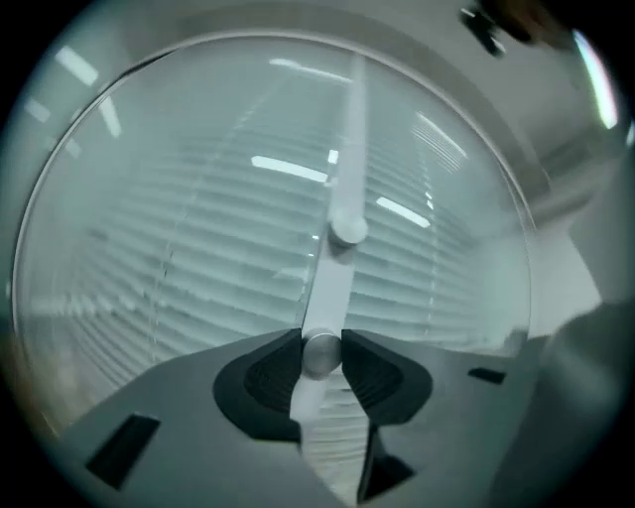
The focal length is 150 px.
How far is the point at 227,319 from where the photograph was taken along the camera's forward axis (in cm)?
13.6

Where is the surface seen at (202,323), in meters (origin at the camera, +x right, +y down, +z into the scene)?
(-0.123, 0.075, 0.128)

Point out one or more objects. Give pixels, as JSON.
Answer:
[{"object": "tilt wand", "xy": [330, 282]}]

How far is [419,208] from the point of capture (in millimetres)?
186

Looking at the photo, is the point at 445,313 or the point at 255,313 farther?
the point at 445,313

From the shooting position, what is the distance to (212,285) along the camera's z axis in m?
0.143

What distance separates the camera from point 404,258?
18.2 cm

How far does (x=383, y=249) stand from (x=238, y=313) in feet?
0.584

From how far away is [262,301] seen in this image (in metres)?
0.145

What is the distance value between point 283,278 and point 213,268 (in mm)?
81

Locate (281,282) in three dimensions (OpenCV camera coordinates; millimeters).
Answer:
(-39, 29, 153)

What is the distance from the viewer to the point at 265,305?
0.476ft

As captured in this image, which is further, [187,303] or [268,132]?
[268,132]

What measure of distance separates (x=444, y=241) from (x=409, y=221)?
0.110m

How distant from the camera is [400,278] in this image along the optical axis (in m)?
0.187

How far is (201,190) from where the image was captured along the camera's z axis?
0.501ft

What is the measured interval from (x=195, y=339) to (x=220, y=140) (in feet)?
0.891
